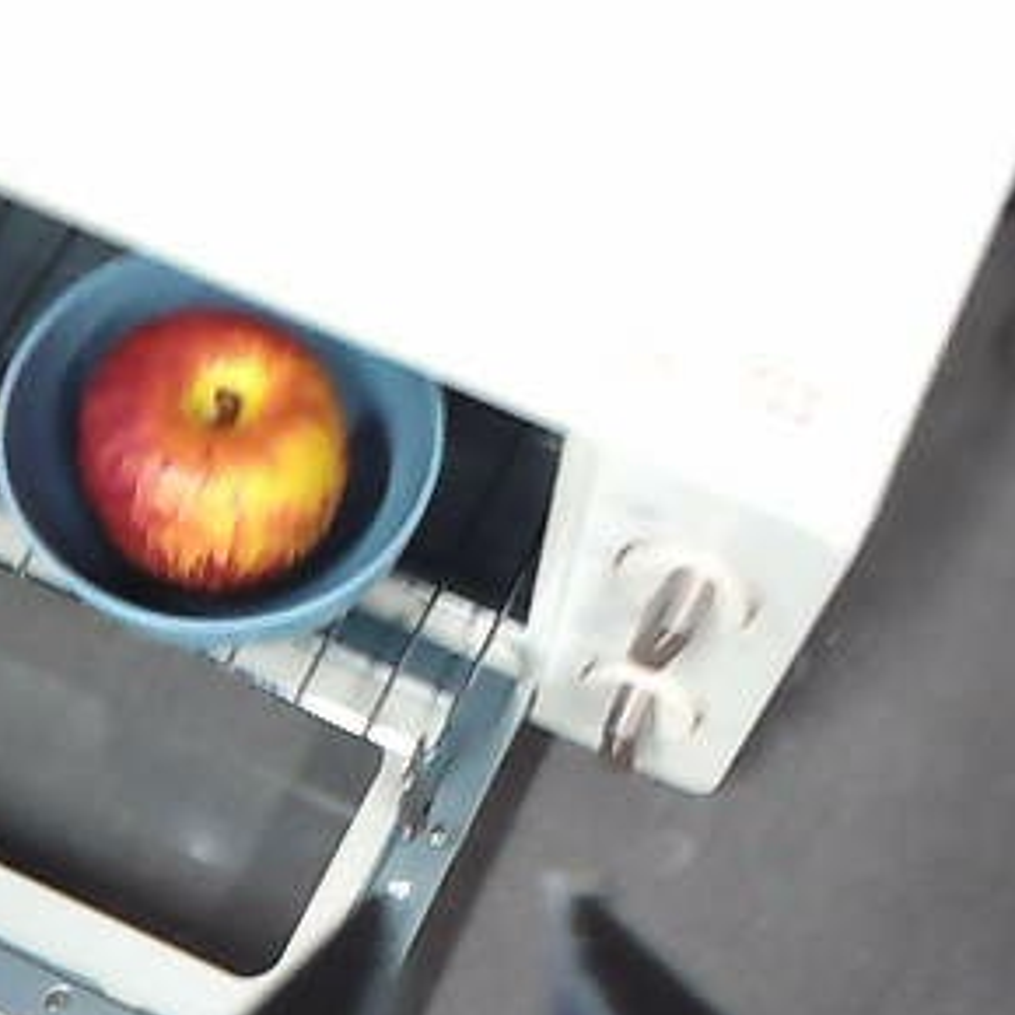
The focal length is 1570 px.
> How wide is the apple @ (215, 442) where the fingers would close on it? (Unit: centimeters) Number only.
7.0
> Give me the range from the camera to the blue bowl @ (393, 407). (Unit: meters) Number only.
0.455
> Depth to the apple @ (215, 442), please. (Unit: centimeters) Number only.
41.1
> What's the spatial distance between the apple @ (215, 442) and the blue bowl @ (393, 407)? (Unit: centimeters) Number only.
6.4
